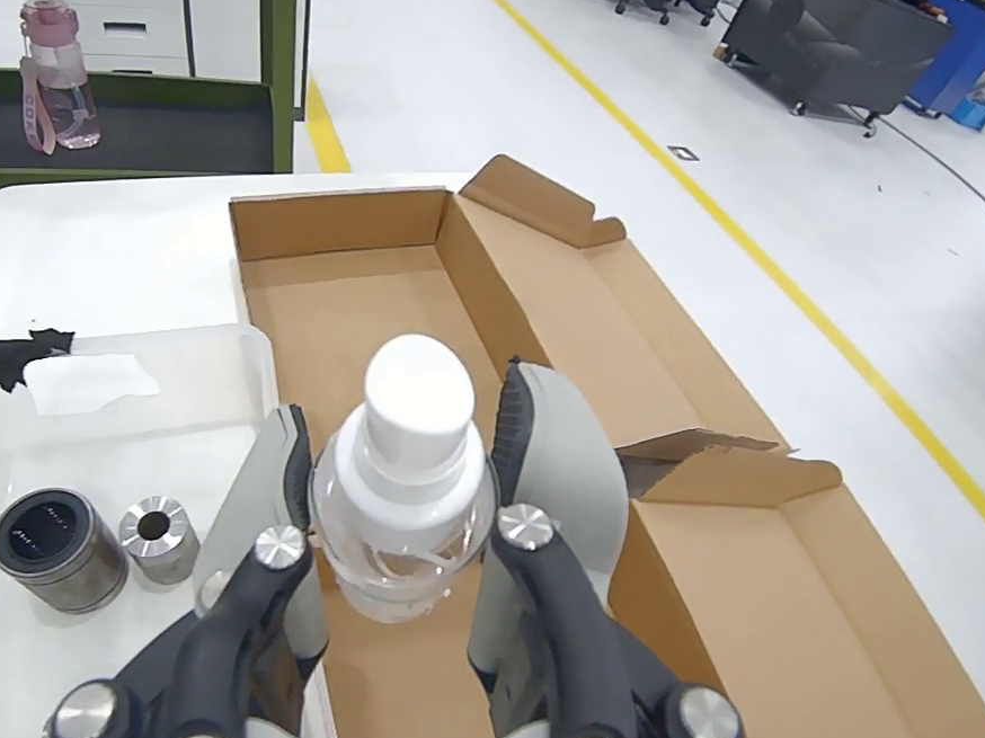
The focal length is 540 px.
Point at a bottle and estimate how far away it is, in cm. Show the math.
Position in the image: (58, 101)
Opposite edges: (22, 79), (85, 69)
Apparent size = √((85 − 22)² + (79 − 69)²) = 64 px
True size ≈ 9.3 cm
Distance from the camera = focal length × true size / apparent size = 540 × 9.3 / 64 = 78.5 cm
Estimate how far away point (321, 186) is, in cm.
61.1
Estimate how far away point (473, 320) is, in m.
0.511
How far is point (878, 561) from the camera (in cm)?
41.3
